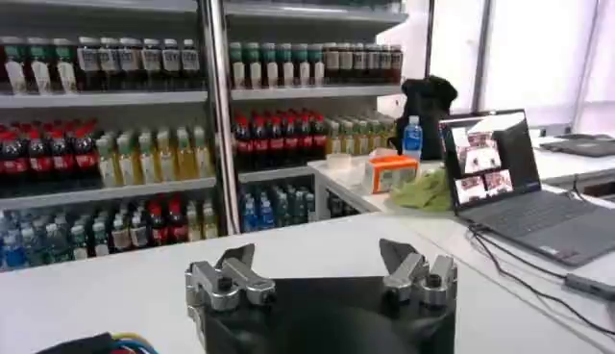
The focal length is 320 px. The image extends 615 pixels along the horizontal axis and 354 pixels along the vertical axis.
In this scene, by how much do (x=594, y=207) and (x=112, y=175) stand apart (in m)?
1.557

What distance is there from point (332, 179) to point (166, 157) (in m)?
0.702

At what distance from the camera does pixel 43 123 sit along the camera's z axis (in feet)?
4.443

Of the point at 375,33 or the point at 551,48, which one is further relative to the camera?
the point at 551,48

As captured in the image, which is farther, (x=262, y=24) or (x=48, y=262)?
(x=262, y=24)

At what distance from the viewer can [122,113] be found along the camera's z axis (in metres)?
1.489

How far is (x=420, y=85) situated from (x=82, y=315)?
1382mm

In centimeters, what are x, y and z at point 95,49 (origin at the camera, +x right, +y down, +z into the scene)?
(-81.1, -50.0, 118.2)

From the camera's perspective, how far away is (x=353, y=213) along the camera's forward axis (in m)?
1.641

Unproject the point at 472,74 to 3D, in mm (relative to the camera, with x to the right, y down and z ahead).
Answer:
(1276, -856, 2502)

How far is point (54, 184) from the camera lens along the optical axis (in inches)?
47.49

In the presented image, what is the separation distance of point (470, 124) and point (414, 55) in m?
1.522

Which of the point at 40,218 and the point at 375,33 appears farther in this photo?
the point at 375,33

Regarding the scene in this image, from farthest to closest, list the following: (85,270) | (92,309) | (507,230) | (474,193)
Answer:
(474,193) → (507,230) → (85,270) → (92,309)

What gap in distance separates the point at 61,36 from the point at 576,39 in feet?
12.179

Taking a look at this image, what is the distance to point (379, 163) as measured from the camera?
943mm

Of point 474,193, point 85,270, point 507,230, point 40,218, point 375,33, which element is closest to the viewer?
point 85,270

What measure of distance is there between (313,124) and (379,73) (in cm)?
42.7

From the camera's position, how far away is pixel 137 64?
123.1 cm

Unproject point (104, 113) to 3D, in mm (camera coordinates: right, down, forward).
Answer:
(-961, -319, 1463)

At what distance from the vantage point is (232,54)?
133.5 centimetres

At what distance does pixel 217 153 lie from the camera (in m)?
1.259

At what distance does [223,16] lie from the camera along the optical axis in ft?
3.807
